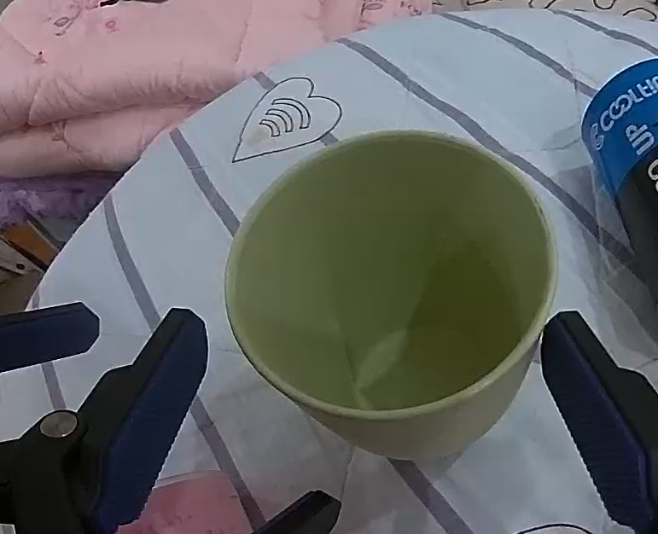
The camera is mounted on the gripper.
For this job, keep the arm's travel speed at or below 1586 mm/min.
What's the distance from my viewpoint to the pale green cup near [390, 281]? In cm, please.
about 17.9 centimeters
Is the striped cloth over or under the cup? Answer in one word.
Under
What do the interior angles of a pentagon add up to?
540 degrees
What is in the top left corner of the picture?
folded quilted bedding
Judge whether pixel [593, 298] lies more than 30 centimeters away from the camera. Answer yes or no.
no
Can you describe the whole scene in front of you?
An empty pale green cup stands between dark gripper fingers on a white cloth with grey stripes. A blue and black container is at the right edge, and part of something pink shows near the bottom. Pink quilted fabric is folded in the background at the upper left.
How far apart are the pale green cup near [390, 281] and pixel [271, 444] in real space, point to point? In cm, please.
about 8.5 centimeters
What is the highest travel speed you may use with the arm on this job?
The highest allowed travel speed is 1586 mm/min.
